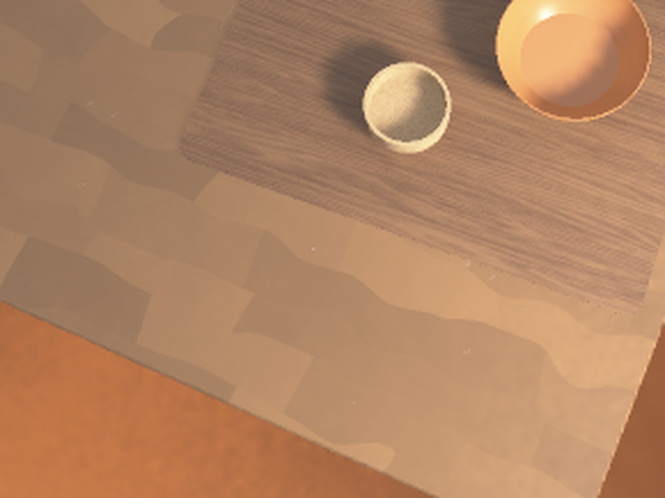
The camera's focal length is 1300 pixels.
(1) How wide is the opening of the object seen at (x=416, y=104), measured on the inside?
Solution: 7 centimeters.
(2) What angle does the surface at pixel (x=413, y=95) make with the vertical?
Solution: 90°.
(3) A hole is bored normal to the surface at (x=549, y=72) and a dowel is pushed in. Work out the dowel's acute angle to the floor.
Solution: 90°.
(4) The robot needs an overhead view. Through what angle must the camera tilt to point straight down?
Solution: 12°.
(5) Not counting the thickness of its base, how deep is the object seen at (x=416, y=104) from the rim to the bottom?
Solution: 2 centimeters.
